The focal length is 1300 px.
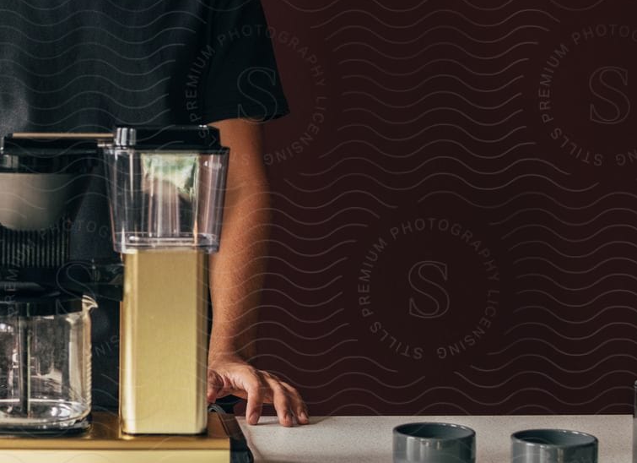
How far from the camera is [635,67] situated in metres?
3.34

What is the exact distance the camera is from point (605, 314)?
3387mm

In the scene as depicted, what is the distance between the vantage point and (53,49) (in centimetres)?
233

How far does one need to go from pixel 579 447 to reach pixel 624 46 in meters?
2.05

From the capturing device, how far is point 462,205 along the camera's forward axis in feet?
10.8

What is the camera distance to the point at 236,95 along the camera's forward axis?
2377mm

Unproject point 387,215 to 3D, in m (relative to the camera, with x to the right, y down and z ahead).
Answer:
(0.17, -0.04, 3.28)

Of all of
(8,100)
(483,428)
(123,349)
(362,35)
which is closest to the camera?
(123,349)

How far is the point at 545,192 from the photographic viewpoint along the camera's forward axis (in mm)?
3340

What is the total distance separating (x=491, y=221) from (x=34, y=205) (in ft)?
6.51

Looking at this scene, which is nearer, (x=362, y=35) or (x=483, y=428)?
(x=483, y=428)

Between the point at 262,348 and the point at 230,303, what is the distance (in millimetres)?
1104

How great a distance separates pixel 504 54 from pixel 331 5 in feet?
1.47

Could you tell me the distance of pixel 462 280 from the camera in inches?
131

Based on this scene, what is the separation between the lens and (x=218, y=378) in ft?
6.36

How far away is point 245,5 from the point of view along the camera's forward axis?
243 centimetres

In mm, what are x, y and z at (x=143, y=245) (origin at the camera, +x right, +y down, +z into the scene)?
(-202, 16, 1490)

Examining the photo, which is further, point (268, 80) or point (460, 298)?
point (460, 298)

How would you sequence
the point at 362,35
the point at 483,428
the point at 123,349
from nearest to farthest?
1. the point at 123,349
2. the point at 483,428
3. the point at 362,35

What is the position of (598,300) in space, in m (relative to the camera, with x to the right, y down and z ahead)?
(0.70, 0.17, 3.38)

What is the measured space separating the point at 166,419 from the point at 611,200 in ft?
6.88

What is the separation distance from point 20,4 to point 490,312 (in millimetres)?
1538

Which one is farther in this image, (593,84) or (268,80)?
(593,84)
